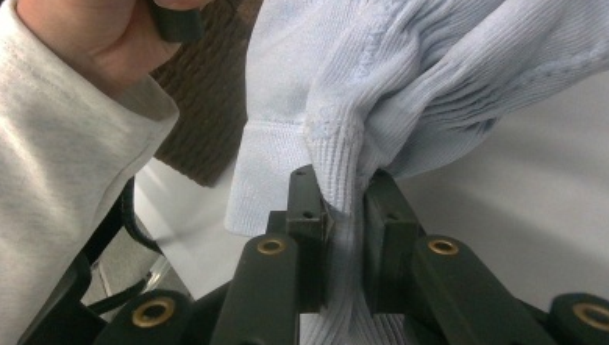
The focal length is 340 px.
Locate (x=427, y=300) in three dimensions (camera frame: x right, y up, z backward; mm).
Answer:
(23, -24, -63)

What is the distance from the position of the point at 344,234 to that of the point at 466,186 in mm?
154

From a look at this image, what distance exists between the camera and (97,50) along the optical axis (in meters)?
0.18

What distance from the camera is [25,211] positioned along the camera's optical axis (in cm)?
19.1

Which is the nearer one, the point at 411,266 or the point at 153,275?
the point at 411,266

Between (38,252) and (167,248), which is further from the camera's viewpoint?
(167,248)

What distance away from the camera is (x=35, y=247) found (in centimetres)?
20.1

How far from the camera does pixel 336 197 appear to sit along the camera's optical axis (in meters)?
0.09

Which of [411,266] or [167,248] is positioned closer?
[411,266]

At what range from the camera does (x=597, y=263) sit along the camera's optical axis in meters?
0.16

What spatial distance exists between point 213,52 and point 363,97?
9.78 inches

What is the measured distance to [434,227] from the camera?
211mm

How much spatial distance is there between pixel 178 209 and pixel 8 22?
0.794ft

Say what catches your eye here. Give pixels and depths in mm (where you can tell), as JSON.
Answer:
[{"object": "garment", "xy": [380, 91]}, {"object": "grey-sleeved forearm", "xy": [44, 169], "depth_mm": 184}]

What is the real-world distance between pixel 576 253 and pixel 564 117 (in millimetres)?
81

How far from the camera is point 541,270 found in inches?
6.74

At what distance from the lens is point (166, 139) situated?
308 mm

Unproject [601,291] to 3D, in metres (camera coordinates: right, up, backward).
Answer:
(0.137, -0.055, -0.156)
